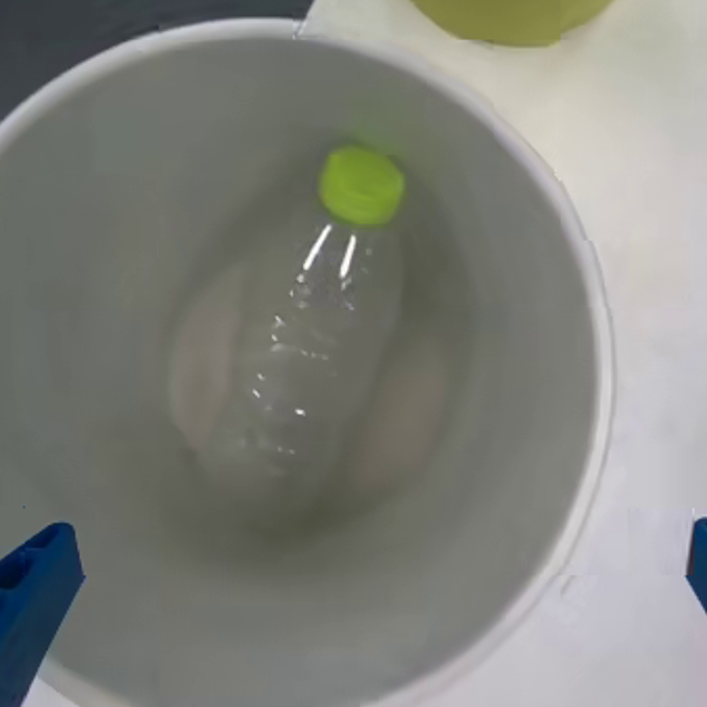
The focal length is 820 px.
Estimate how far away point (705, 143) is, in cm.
48.7
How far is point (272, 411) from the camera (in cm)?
45.5
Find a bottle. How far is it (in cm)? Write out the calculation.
Location: (318, 318)
Opposite edges: (242, 317), (384, 355)
Size in pixels = sqrt((384 - 242)^2 + (355 - 317)^2) = 147 px
True size ≈ 8.2 cm
Distance from the camera = focal length * true size / size in pixels = 820 * 8.2 / 147 = 45.7 cm
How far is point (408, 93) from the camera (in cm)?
25.5
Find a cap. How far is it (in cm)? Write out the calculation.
Location: (352, 185)
Opposite edges: (323, 174), (400, 199)
Size in pixels = sqrt((400 - 323)^2 + (199 - 174)^2) = 81 px
True size ≈ 3.1 cm
Distance from the camera = focal length * true size / size in pixels = 820 * 3.1 / 81 = 31.4 cm
